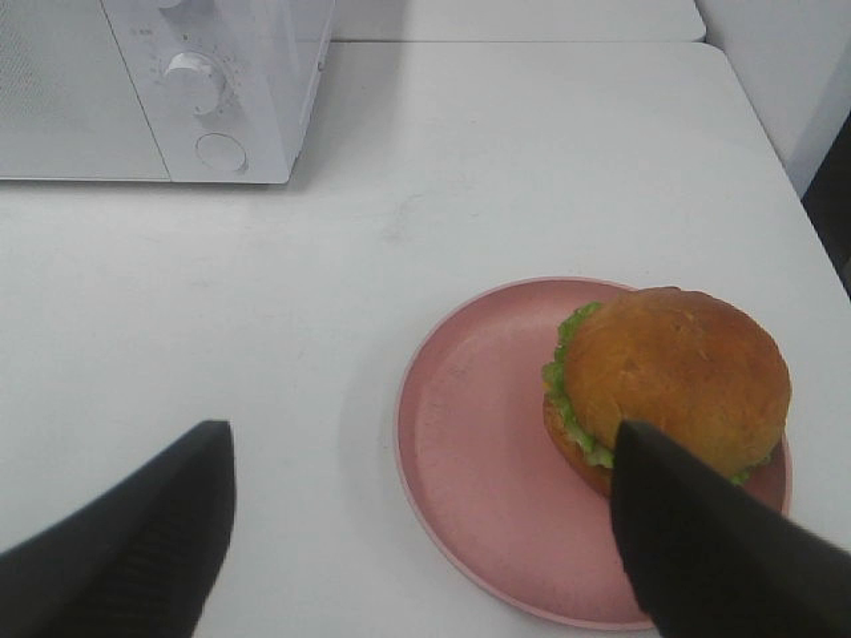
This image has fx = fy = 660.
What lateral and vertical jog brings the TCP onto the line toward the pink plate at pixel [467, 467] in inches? The offset is 1.1 in right and 5.9 in down.
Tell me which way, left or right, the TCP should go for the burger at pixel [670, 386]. Right, as far as I can tell.
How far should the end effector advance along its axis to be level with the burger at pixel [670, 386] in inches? Approx. 6.3 in.
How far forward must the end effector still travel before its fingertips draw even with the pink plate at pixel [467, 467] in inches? The pink plate at pixel [467, 467] is 8.3 in ahead.
